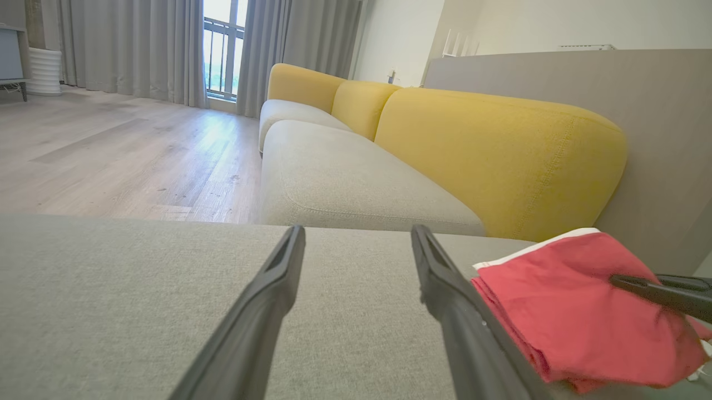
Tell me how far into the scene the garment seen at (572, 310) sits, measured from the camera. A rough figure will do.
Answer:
246 mm
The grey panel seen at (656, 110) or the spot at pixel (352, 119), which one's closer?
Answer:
the grey panel seen at (656, 110)
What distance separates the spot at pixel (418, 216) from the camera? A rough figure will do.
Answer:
641 mm
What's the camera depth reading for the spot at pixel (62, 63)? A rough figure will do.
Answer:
2486 mm
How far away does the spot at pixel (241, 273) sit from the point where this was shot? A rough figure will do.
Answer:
260 mm
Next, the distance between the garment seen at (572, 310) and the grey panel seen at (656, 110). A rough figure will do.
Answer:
808 mm
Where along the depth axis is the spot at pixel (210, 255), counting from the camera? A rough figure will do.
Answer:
277 mm
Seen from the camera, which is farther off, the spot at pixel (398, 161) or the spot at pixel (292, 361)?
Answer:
the spot at pixel (398, 161)
